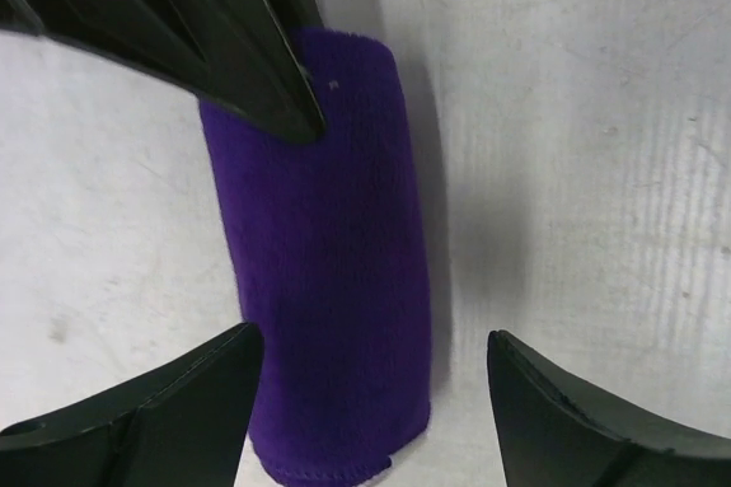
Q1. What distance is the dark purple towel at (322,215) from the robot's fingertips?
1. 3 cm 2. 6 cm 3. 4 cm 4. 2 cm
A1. 3

